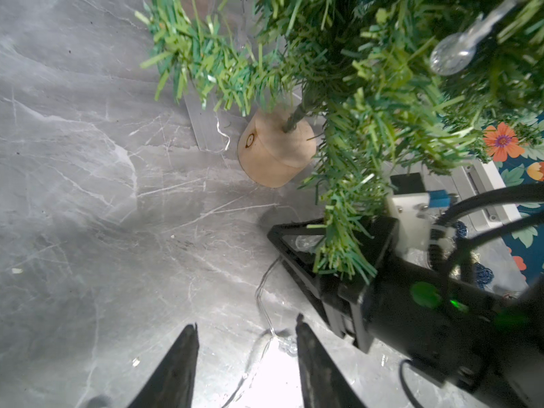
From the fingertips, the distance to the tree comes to 0.147 m.
